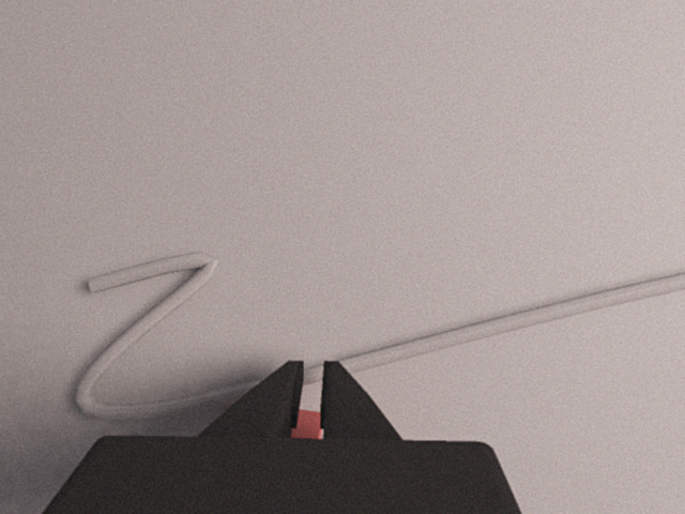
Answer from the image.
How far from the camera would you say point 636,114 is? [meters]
0.19m
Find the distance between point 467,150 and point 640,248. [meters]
0.08m
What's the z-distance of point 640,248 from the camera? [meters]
0.19m
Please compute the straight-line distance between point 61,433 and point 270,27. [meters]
0.20m
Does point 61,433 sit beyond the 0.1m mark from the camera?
yep
